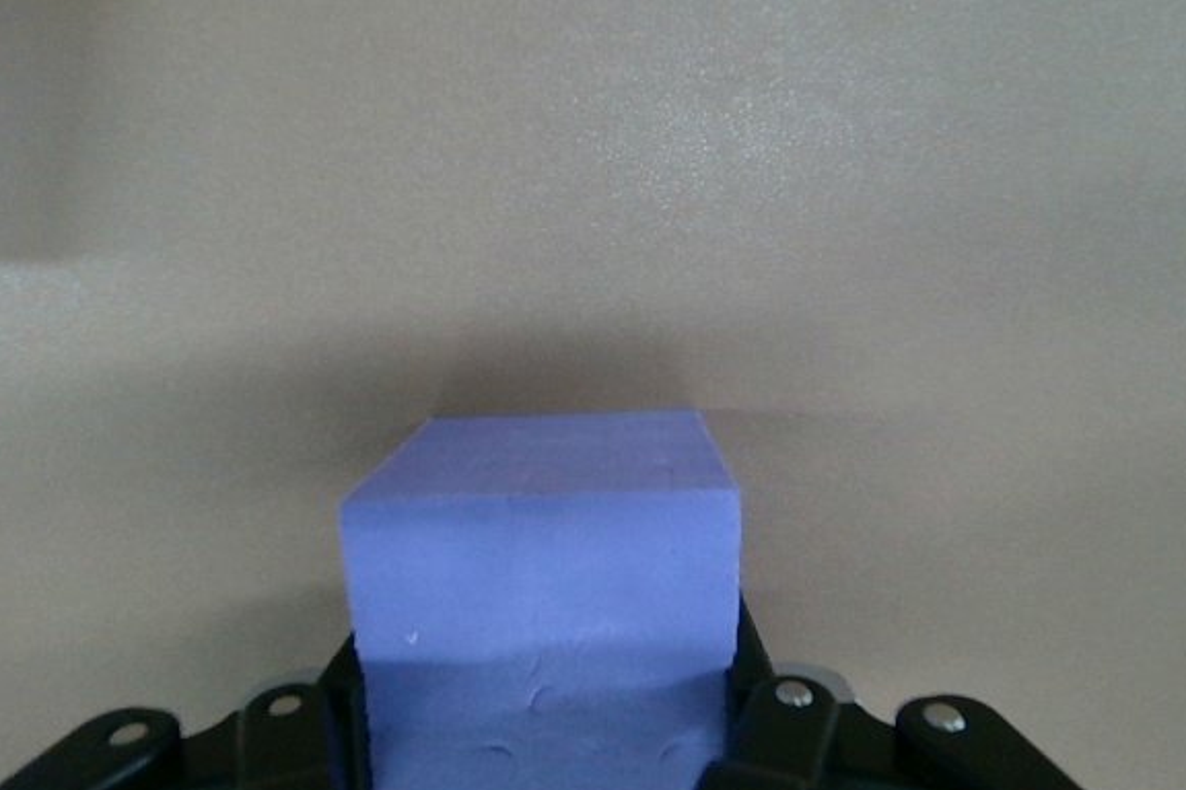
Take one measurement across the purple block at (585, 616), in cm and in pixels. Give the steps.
Real span ≈ 5.6 cm
Edges: (353, 616), (736, 616)
Span in the image = 736 - 353 = 383 px
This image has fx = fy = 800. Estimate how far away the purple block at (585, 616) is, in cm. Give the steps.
Depth = focal length * real span / span in the image = 800 * 5.6 / 383 = 11.7 cm
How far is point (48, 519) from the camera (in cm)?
17.4
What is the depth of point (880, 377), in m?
0.17
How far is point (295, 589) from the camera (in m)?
0.18
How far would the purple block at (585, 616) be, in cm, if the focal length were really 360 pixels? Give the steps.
Depth = focal length * real span / span in the image = 360 * 5.6 / 383 = 5.3 cm
